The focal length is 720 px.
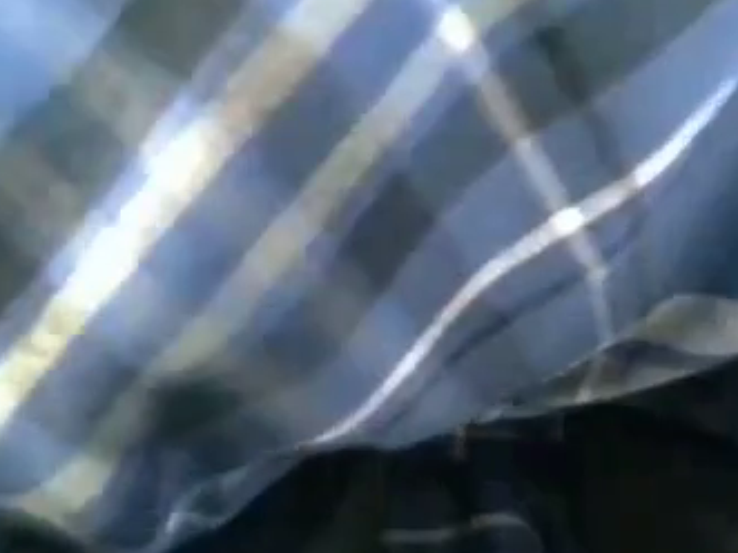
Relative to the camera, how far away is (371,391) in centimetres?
7.1

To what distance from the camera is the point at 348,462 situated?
7.9 centimetres

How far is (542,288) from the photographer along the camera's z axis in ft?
0.223

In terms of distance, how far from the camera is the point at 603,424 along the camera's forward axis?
9.3 cm

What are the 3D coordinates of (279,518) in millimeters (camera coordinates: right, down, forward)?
(-8, 23, 67)

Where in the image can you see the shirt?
(364,175)

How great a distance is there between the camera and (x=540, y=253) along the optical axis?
0.067 m

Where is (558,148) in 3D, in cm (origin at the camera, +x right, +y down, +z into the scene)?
(1.8, -1.2, 6.7)

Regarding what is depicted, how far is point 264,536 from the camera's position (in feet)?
0.210

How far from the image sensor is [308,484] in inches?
2.92

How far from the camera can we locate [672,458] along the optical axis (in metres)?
0.081
